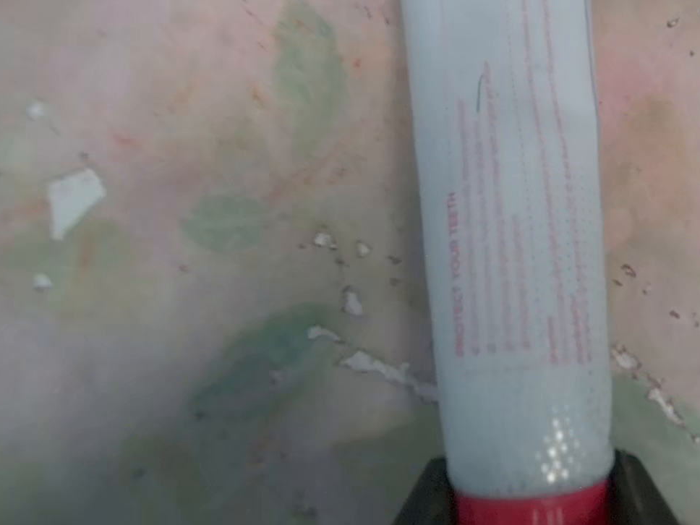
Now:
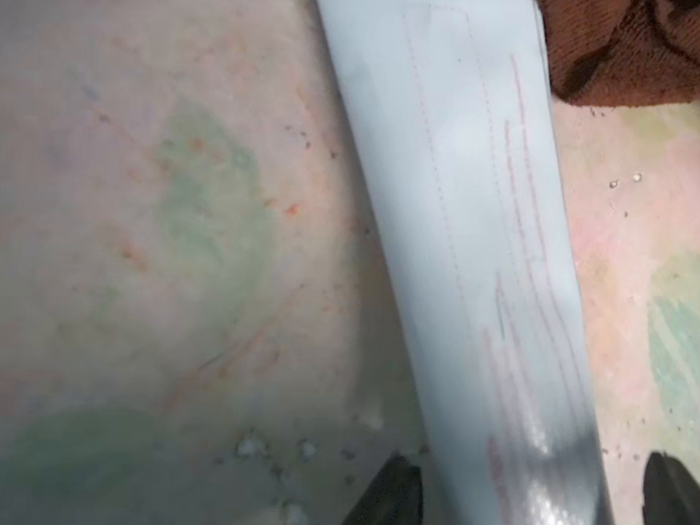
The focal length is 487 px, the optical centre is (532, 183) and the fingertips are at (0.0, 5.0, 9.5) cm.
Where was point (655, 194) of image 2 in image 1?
out of view
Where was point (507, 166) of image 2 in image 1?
out of view
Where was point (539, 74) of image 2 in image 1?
out of view
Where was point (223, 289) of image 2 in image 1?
[309, 120]
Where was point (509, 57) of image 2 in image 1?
out of view
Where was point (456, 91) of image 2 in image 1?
out of view
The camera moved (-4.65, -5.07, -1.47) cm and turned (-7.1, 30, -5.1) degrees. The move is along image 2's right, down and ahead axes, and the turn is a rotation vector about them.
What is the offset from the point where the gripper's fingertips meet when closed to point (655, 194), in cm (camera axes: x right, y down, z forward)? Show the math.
Match in image 1: out of view, so can't triangulate
Estimated depth ≈ 13.6 cm
Right of the camera = (x − centre x) × depth / focal length = (655 − 532) × 13.6 / 487 = 3.4 cm
Down from the camera = (y − centre y) × depth / focal length = (194 − 183) × 13.6 / 487 = 0.3 cm
Offset = (right, down, depth) − fingertips = (3.4, 0.3, 13.6) − (0.0, 5.0, 9.5) = (3.4, -4.7, 4.1) cm
Between the fingers? no
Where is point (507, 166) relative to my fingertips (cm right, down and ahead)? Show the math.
Match in image 1: out of view, so can't triangulate
Estimated depth ≈ 10.2 cm
Right of the camera = (x − centre x) × depth / focal length = (507 − 532) × 10.2 / 487 = -0.5 cm
Down from the camera = (y − centre y) × depth / focal length = (166 − 183) × 10.2 / 487 = -0.4 cm
Offset = (right, down, depth) − fingertips = (-0.5, -0.4, 10.2) − (0.0, 5.0, 9.5) = (-0.5, -5.4, 0.7) cm
Between the fingers? no
